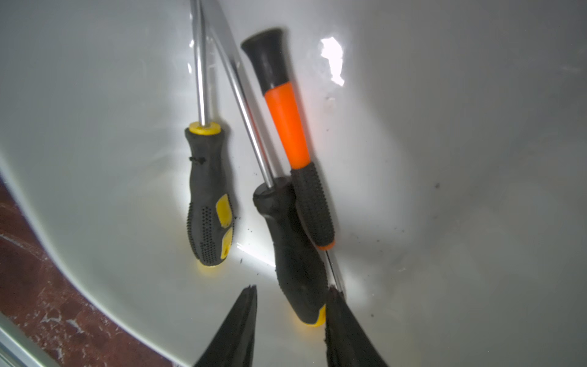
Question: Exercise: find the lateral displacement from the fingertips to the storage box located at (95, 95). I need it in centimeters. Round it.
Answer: For the storage box located at (95, 95): 8 cm to the left.

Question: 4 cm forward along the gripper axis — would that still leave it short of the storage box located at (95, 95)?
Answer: No

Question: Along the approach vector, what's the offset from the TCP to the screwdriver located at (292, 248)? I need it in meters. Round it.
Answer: About 0.02 m, forward only.

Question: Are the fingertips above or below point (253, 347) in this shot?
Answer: In the shot, the fingertips are above point (253, 347).

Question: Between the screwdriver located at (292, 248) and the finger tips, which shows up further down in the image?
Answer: The finger tips are further down in the image.

